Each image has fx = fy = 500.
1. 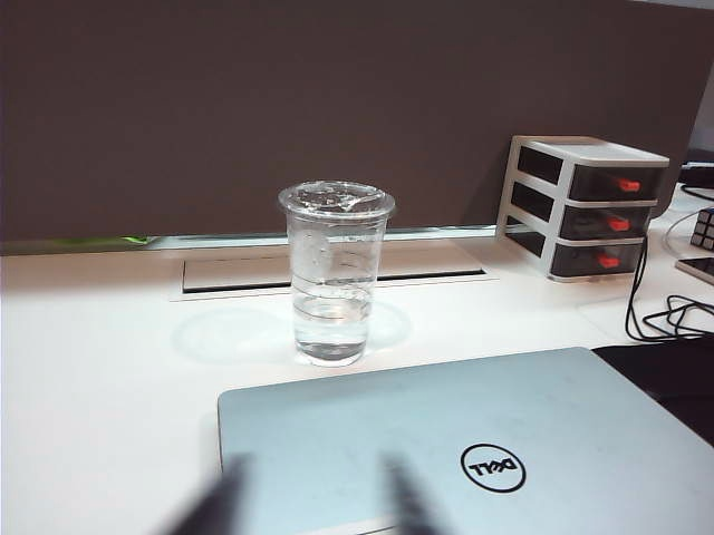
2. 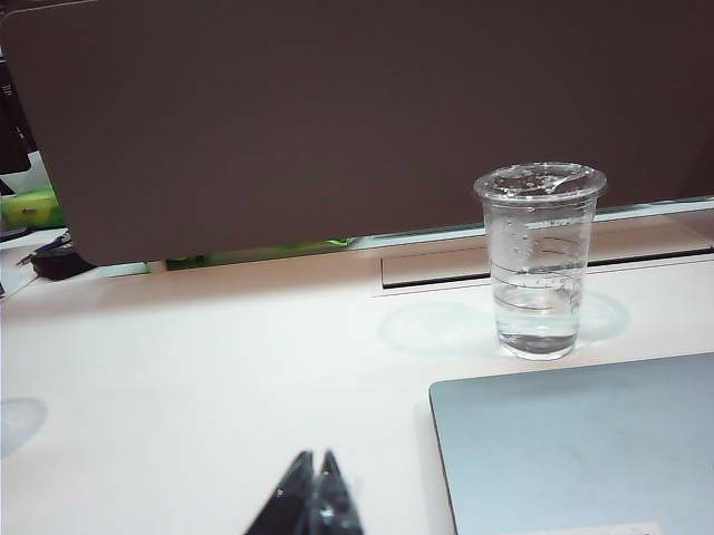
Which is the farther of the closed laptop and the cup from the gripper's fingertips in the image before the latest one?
the cup
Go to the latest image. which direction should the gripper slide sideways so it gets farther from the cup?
left
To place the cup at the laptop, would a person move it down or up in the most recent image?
down
